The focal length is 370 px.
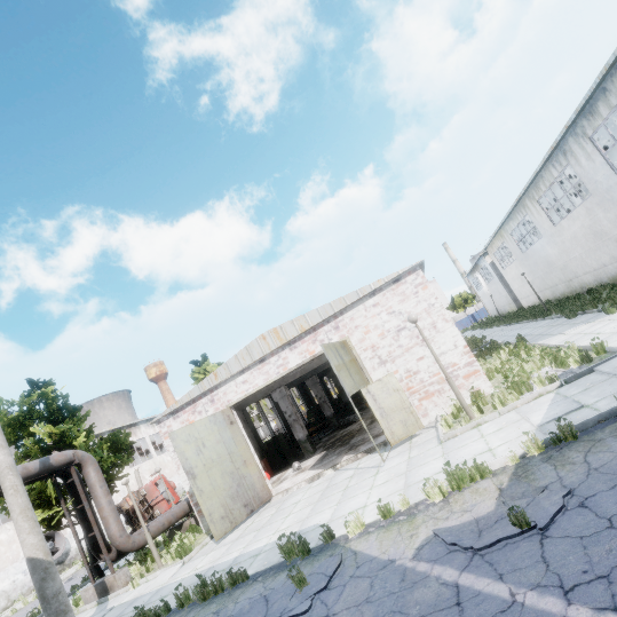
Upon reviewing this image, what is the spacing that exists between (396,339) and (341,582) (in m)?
8.56

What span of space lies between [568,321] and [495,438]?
44.1 feet

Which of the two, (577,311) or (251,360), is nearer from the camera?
(251,360)

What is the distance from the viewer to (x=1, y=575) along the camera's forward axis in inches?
991

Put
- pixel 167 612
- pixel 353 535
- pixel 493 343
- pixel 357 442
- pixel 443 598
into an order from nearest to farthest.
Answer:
pixel 443 598 < pixel 353 535 < pixel 167 612 < pixel 357 442 < pixel 493 343

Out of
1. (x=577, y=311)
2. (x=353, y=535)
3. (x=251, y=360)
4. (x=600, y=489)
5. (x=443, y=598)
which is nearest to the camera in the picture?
(x=443, y=598)

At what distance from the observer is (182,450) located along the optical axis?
40.8 feet

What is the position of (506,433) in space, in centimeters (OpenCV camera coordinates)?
(434, 275, 771)

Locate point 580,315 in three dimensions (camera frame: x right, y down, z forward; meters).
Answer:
(13.27, 0.38, 17.35)

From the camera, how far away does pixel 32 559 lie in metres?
8.42

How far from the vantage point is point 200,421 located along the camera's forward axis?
530 inches

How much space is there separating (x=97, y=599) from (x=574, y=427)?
52.5ft

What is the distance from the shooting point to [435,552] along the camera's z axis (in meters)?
4.85

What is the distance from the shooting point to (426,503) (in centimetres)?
649

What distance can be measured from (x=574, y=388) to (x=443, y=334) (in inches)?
182

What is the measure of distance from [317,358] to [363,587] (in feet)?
47.5

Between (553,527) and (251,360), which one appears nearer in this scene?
(553,527)

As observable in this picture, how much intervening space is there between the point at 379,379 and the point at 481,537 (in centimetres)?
725

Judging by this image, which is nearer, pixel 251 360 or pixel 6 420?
pixel 251 360

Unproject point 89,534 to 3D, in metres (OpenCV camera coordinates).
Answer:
(-8.34, 8.67, 13.86)

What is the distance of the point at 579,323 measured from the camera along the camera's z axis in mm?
15413

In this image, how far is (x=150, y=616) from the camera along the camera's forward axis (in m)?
7.95

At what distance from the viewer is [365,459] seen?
12194 mm
